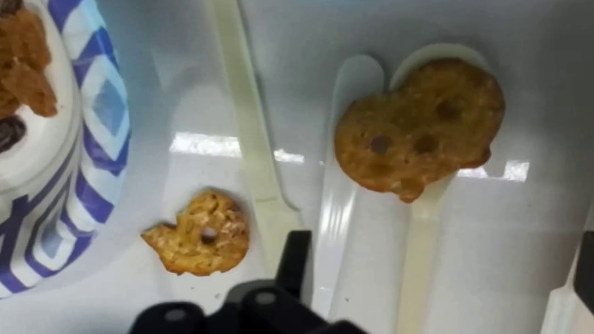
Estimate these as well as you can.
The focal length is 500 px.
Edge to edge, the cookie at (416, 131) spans 4 centimeters.
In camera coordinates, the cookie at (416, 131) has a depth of 18 centimeters.
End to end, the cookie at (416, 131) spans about 6 centimeters.
